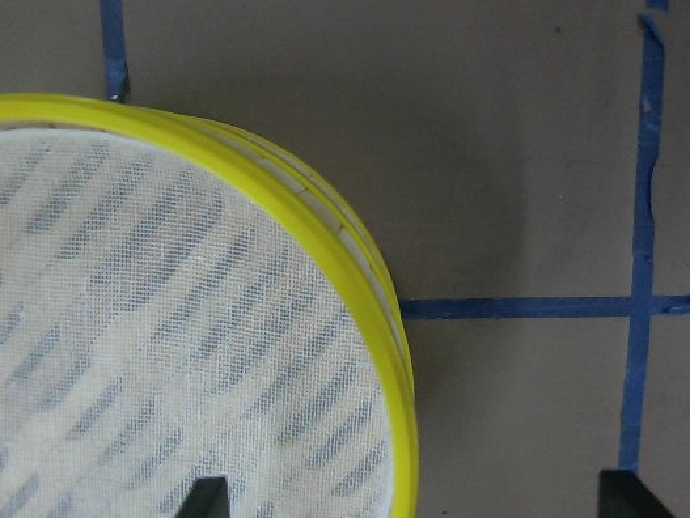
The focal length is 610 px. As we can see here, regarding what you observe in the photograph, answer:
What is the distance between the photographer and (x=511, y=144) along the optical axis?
277mm

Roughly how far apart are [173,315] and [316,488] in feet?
0.260

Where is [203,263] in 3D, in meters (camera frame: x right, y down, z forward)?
(-0.046, 0.002, 0.202)

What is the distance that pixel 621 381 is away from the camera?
294mm

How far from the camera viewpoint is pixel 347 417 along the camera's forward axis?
210 millimetres

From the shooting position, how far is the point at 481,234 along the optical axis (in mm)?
285

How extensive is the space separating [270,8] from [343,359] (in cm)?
16.3

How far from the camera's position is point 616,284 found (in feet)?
0.936

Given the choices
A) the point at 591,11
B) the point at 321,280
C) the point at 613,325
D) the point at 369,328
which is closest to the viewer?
the point at 369,328

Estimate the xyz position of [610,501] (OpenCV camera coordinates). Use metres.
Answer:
(0.060, 0.055, 0.135)

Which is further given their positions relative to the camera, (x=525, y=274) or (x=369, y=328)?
(x=525, y=274)

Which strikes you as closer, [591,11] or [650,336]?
[591,11]

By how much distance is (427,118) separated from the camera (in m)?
0.277

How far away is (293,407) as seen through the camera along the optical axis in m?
0.211

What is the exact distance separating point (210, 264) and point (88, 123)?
0.190 ft

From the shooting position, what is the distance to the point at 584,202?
27.9cm

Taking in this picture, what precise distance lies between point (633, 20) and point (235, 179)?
0.205 metres

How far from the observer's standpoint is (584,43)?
0.268 metres

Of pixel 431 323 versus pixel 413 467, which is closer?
pixel 413 467

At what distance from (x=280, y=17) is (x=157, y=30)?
56 millimetres

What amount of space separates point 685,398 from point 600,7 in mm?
190

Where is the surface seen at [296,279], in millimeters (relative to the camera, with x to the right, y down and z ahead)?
(-16, 7, 201)

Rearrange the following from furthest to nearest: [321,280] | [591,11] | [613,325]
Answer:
[613,325]
[591,11]
[321,280]
